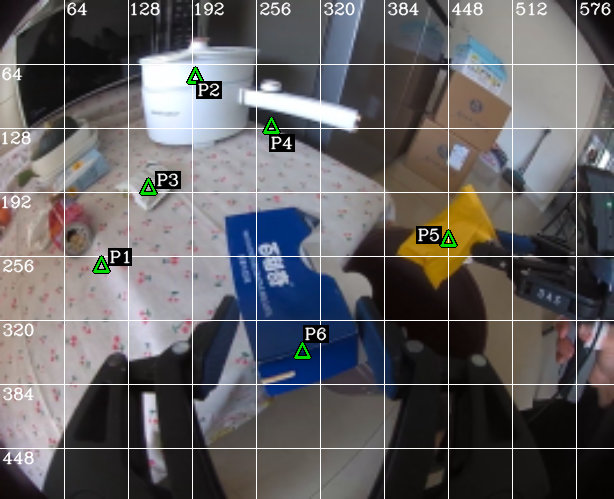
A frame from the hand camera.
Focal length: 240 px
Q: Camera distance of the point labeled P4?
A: Close to 59.9 cm.
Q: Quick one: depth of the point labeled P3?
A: That's 26.3 cm.
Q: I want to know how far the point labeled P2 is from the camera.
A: Estimated at 26.9 cm.
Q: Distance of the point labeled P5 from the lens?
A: Roughly 17.9 cm from the viewpoint.
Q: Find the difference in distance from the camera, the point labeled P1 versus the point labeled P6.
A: Something like 11.2 cm.
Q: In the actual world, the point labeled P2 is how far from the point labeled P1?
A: Roughly 29.5 cm in a straight line.
